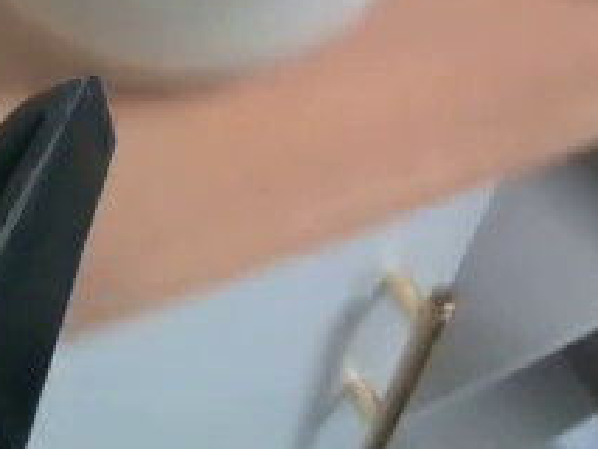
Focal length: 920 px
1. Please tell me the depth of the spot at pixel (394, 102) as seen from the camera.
264 mm
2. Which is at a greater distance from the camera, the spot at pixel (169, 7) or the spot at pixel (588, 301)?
the spot at pixel (588, 301)
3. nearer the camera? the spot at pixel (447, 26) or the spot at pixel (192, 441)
the spot at pixel (447, 26)
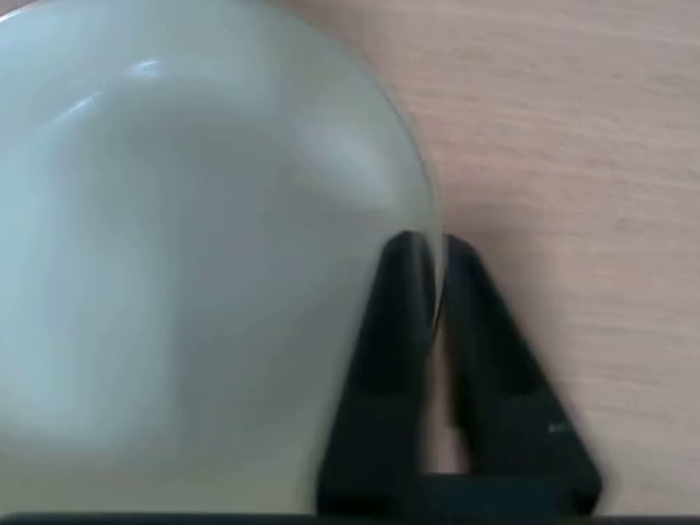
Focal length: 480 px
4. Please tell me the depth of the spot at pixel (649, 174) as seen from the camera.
151 mm
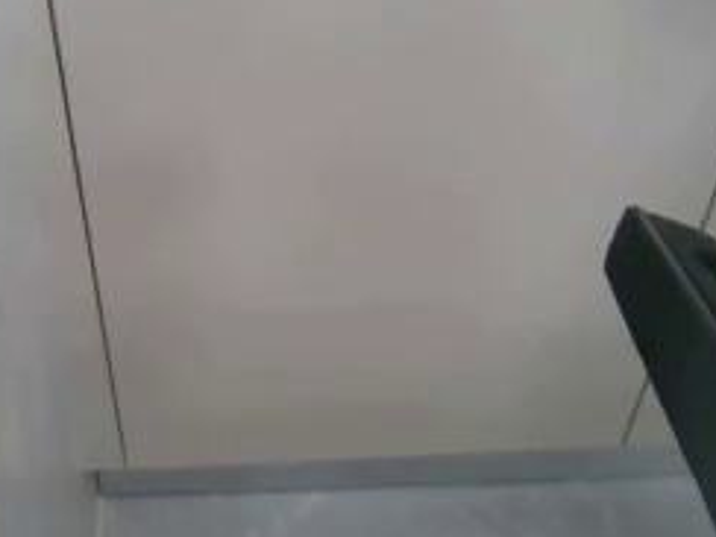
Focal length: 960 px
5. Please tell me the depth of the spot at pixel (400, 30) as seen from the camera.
517 mm
